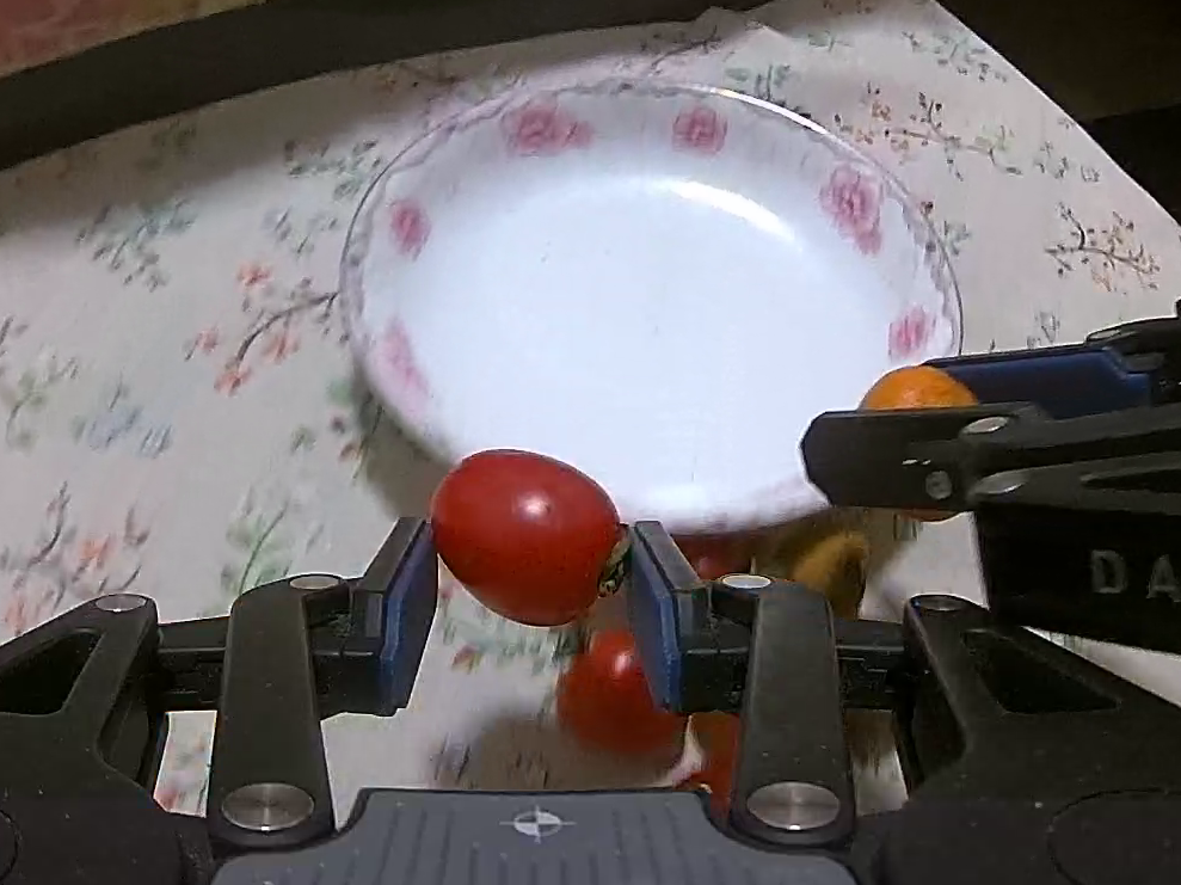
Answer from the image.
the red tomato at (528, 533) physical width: 0.031 m
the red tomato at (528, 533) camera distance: 0.138 m
